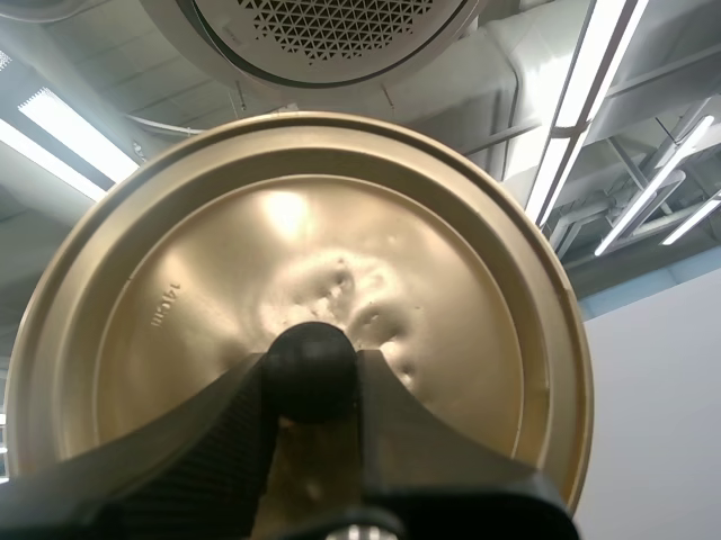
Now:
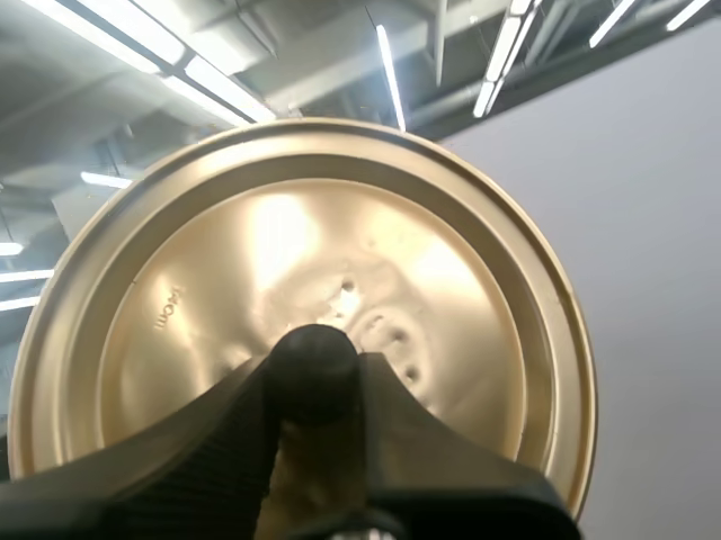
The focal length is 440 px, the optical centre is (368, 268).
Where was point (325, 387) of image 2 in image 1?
moved
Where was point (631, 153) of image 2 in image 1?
[630, 387]
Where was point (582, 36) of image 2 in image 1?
[588, 247]
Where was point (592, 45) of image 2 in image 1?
[597, 254]
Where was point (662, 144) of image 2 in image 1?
[657, 381]
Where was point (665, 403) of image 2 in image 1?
out of view
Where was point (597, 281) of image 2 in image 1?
[617, 515]
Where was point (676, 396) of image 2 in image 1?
out of view
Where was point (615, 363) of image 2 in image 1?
out of view
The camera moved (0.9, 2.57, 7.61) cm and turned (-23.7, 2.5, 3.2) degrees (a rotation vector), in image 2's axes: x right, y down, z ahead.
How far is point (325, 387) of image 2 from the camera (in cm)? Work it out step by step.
Match in image 1: it moved, so can't triangulate
Depth by eye ≈ 11.6 cm
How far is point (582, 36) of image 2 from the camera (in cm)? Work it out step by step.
Match in image 1: (588, 247)
Lens distortion: small
Corrected for the turn = (588, 247) rotated by (23.7, -2.5, -3.2) degrees = (582, 38)
Disparity in y = 38 - 36 = 2 px, too small to triangulate
Depth by eye ≈ 436.0 cm
